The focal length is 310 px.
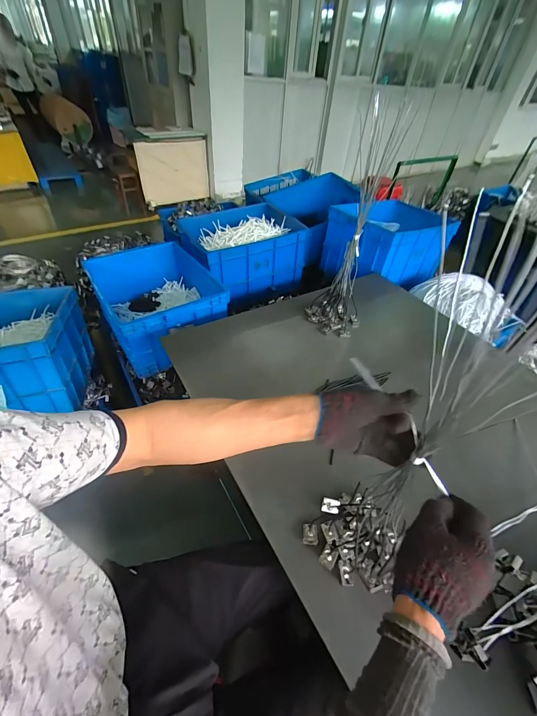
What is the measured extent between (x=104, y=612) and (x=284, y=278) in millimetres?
1395

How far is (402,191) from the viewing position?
2.123m

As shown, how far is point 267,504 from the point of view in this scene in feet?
2.041

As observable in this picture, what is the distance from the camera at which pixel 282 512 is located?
0.615m

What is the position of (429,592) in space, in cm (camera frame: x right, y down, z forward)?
(15.1, 22.0, 28.8)

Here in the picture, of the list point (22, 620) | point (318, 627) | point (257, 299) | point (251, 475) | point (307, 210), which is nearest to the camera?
point (22, 620)

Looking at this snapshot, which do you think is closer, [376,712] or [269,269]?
[376,712]

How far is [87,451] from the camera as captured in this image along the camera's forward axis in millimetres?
310

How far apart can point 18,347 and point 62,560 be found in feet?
2.701

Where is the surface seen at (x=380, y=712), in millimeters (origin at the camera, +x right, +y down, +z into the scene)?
(90, 285, 247)

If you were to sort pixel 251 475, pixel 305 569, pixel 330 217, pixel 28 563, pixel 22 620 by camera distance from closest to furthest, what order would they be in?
pixel 22 620
pixel 28 563
pixel 305 569
pixel 251 475
pixel 330 217

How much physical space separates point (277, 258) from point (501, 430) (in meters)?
1.095

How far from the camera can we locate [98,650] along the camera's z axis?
1.097ft

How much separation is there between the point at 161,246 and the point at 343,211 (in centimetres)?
84.0

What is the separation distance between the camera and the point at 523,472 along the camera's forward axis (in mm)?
676

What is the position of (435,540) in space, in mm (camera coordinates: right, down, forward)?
(169, 185, 311)

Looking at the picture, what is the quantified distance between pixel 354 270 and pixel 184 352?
1.907ft

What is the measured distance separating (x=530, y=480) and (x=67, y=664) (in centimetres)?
85.0

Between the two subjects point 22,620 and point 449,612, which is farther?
point 449,612

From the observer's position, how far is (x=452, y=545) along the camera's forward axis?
1.001ft

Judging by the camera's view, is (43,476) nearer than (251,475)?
Yes

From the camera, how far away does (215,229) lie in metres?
1.497

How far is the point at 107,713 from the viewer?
0.995 feet
